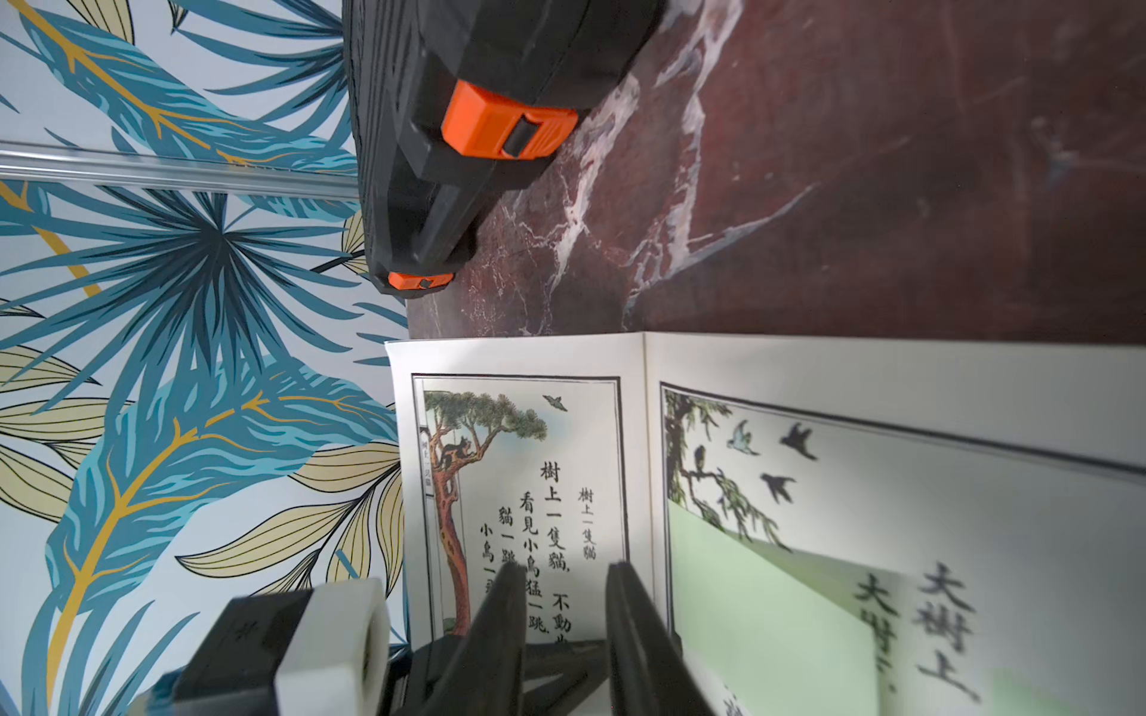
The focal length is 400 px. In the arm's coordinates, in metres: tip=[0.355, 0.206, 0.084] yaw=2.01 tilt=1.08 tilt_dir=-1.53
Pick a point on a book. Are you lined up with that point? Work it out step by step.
Book: pixel (869, 511)
Going straight down, the gripper lands at: (747, 512)
Gap right in the picture: about 0.032 m
Gap up in the picture: about 0.015 m
Picture right, in the arm's axes = (cos(yaw), sin(yaw)) = (cos(2.01), sin(2.01)) = (-0.425, 0.905)
Picture up, in the arm's axes = (-sin(yaw), cos(yaw)) = (-0.905, -0.425)
Move = gap right * picture right + gap up * picture up = 0.032 * (-0.425, 0.905) + 0.015 * (-0.905, -0.425) = (-0.027, 0.023) m
Goal = tip + move = (0.355, 0.206) + (-0.027, 0.023) = (0.328, 0.229) m
Distance to move = sqrt((-0.027)^2 + 0.023^2) = 0.035 m
Lined up (within 0.02 m)? 0.035 >= 0.02, so no
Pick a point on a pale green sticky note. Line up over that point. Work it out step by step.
Pale green sticky note: pixel (785, 647)
Going straight down, the gripper lands at: (747, 512)
Gap right in the picture: about 0.014 m
Gap up in the picture: about -0.033 m
Picture right, in the arm's axes = (cos(yaw), sin(yaw)) = (cos(2.01), sin(2.01)) = (-0.425, 0.905)
Picture up, in the arm's axes = (-sin(yaw), cos(yaw)) = (-0.905, -0.425)
Move = gap right * picture right + gap up * picture up = 0.014 * (-0.425, 0.905) + (-0.033) * (-0.905, -0.425) = (0.024, 0.027) m
Goal = tip + move = (0.355, 0.206) + (0.024, 0.027) = (0.379, 0.233) m
Distance to move = sqrt(0.024^2 + 0.027^2) = 0.036 m
Lined up before moving (within 0.02 m)? 0.036 >= 0.02, so no
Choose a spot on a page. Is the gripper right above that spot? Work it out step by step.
Page: pixel (523, 438)
Going straight down, the gripper lands at: (747, 512)
Gap right in the picture: about -0.090 m
Gap up in the picture: about 0.003 m
Picture right, in the arm's axes = (cos(yaw), sin(yaw)) = (cos(2.01), sin(2.01)) = (-0.425, 0.905)
Picture up, in the arm's axes = (-sin(yaw), cos(yaw)) = (-0.905, -0.425)
Move = gap right * picture right + gap up * picture up = -0.090 * (-0.425, 0.905) + 0.003 * (-0.905, -0.425) = (0.036, -0.083) m
Goal = tip + move = (0.355, 0.206) + (0.036, -0.083) = (0.391, 0.123) m
Distance to move = sqrt(0.036^2 + (-0.083)^2) = 0.090 m
Lined up (within 0.02 m)? 0.090 >= 0.02, so no
